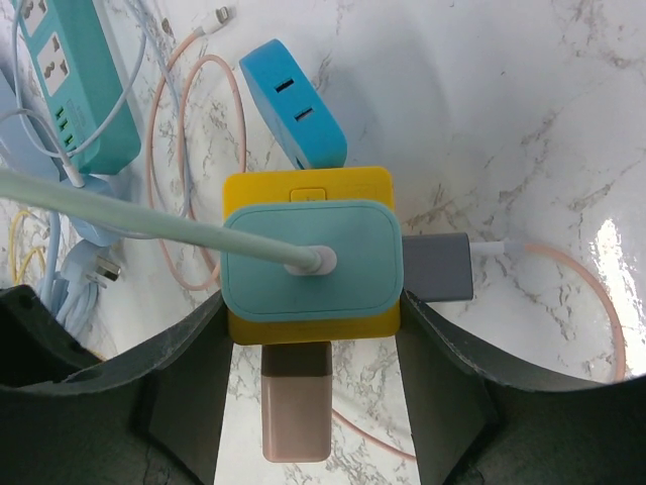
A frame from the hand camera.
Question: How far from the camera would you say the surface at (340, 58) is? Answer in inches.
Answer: 7.9in

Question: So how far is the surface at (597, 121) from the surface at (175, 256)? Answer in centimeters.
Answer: 25.9cm

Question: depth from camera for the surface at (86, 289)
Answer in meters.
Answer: 0.333m

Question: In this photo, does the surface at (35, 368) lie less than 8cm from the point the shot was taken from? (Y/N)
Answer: N

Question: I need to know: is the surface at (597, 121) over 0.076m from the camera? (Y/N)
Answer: Y

